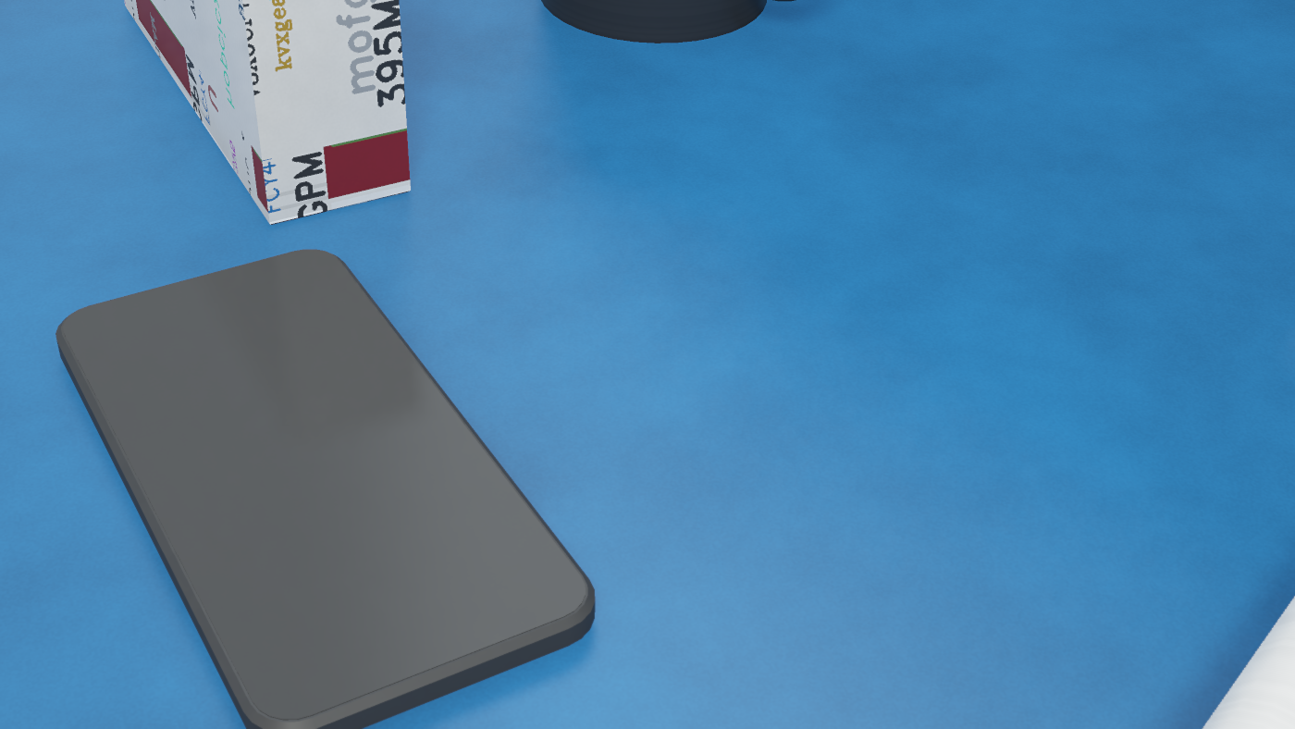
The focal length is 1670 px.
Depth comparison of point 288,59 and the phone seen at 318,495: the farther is point 288,59.
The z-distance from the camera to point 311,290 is 42.3 cm.
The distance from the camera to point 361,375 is 39.6 cm.
